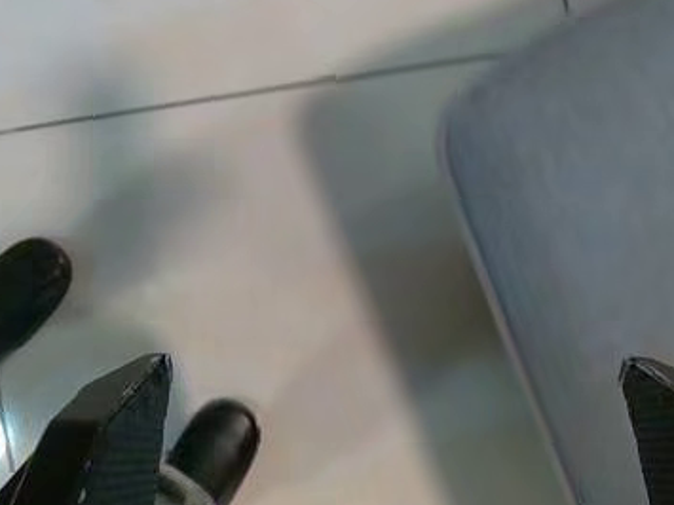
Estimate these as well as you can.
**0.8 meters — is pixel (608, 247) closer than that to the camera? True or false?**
True

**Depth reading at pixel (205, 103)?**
0.67 meters from the camera.

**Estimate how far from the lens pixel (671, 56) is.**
0.36 meters or so.

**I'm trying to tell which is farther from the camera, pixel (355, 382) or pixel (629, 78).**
Pixel (355, 382) is more distant.

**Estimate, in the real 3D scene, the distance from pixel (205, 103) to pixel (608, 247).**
Roughly 0.41 meters.

